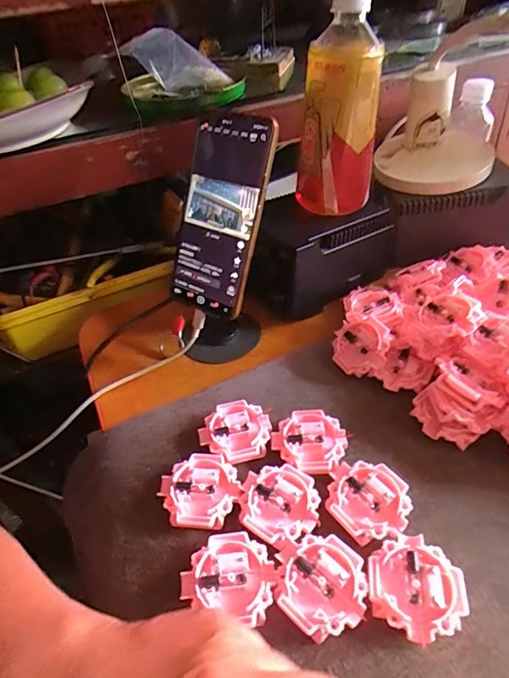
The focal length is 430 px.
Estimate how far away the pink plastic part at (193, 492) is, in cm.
30.3
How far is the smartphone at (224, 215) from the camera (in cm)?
36.9
